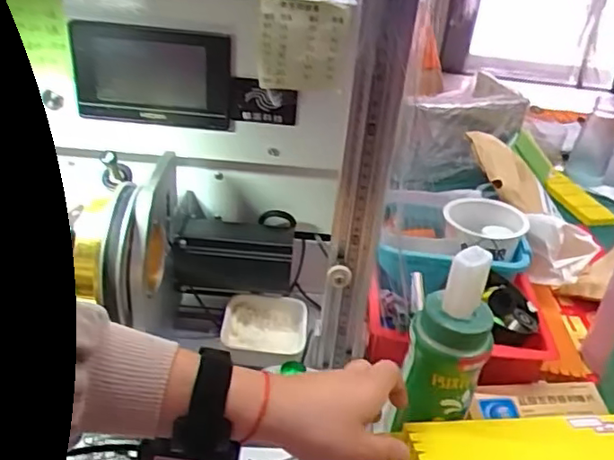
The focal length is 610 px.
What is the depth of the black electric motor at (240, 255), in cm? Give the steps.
Opposite edges: (172, 250), (292, 261)
Physical size ≈ 12.0 cm
Size in pixels = √((292 - 172)² + (261 - 250)²) = 121 px
Distance = focal length × physical size / size in pixels = 610 × 12.0 / 121 = 60.5 cm
